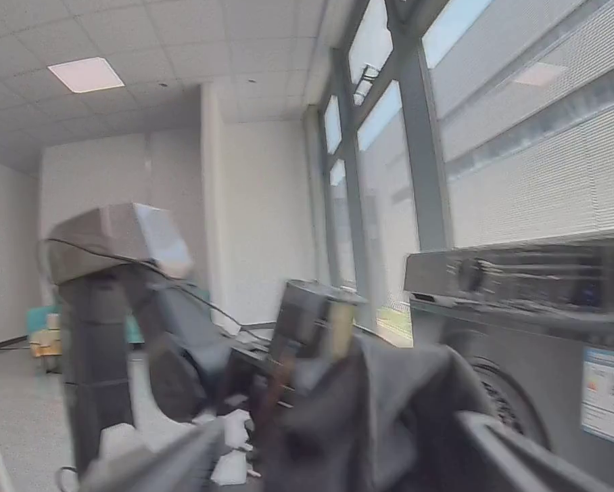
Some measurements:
<question>If I drew a straight line from pixel <282, 188> to pixel <423, 49>, how long would it be, in feet? Leave out the unit.</question>
<answer>11.2</answer>
<question>In this picture, how far from the camera is pixel <362, 148>, in feet? Leave out the unit.</question>
<answer>11.0</answer>
<question>whats closer to the camera pixel <498, 72> or pixel <460, 178></question>
<answer>pixel <498, 72></answer>
<question>Between pixel <282, 188> and pixel <527, 162>, what's closest to the camera?</question>
<answer>pixel <527, 162></answer>
<question>pixel <536, 57> or pixel <423, 49> nearer to camera</question>
<answer>pixel <536, 57></answer>
<question>Report the point-to-point distance between pixel <498, 72> and pixel <536, 57>. (in feet) Leave out the unit.</question>
<answer>0.8</answer>
